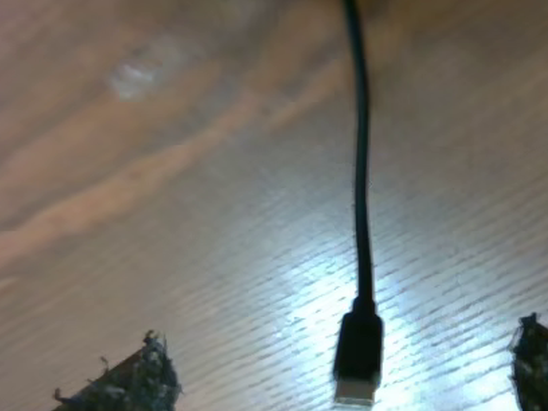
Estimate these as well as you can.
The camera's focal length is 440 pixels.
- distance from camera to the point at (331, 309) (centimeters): 20
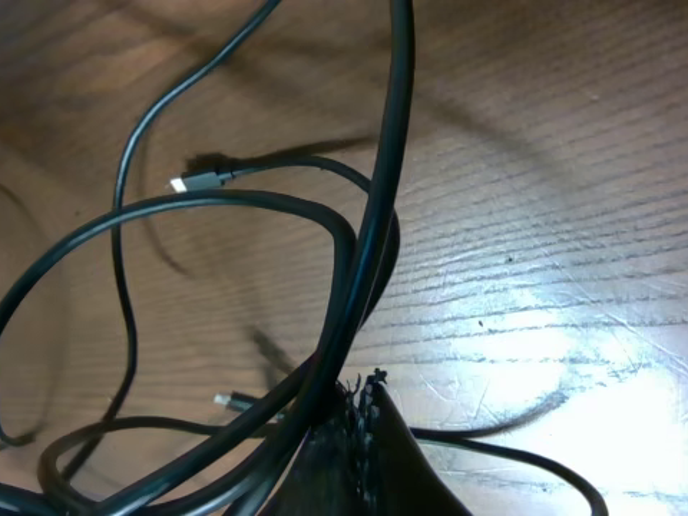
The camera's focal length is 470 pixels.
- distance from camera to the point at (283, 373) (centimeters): 25
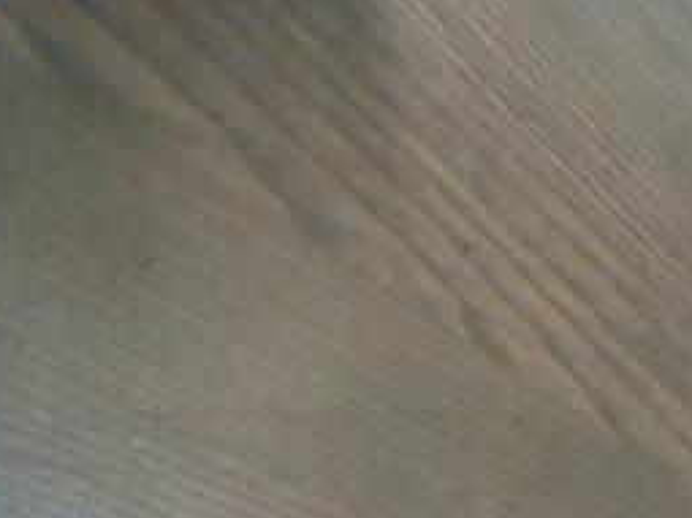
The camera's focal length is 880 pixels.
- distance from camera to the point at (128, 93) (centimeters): 27
